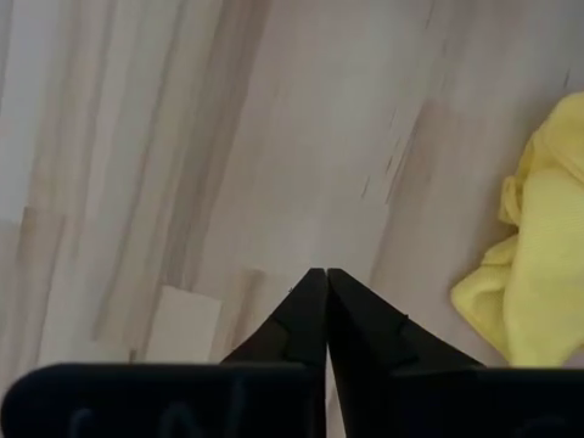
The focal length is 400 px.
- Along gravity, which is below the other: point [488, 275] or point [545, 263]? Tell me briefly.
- Point [488, 275] is lower.
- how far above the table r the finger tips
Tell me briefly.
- The drop is 15.6 cm.
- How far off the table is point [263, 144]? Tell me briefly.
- It's 0.0 cm up.
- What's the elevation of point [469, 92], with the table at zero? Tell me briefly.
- Its height is 0.0 cm.
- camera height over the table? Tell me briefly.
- The camera is at 26.0 cm.
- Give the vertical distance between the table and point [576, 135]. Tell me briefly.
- Its height is 2.7 cm.
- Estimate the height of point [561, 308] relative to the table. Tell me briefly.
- Its height is 3.4 cm.
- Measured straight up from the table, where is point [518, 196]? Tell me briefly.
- It's 2.4 cm up.
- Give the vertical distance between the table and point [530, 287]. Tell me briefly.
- Its height is 3.9 cm.
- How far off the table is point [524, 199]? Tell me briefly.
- It's 3.3 cm up.
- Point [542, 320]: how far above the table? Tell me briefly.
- It's 3.3 cm up.
